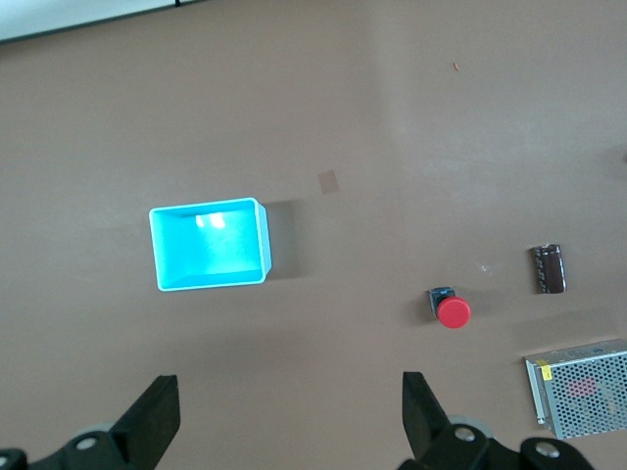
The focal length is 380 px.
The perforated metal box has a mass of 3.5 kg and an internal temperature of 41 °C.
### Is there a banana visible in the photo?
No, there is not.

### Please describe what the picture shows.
The picture shows a brownish-grey surface holding an open cyan bin, a small item with a round red top, a dark cylindrical component and a perforated metal box, with black gripper parts at the lower edge.

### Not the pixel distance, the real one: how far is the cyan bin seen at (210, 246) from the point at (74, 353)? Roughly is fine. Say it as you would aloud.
two hundred eighty-one millimetres

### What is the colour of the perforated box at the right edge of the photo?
Silver-grey.

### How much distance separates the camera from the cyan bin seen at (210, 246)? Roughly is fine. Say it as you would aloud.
five hundred fifty-five millimetres

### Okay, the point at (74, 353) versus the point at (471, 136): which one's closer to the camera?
the point at (471, 136)

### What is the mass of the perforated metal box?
The mass of the perforated metal box is 3.5 kg.

